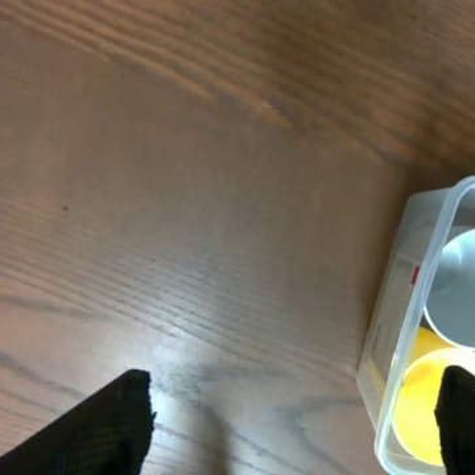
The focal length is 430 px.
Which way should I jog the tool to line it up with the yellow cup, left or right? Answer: Right
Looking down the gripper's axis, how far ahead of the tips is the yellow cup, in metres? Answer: Around 0.15 meters
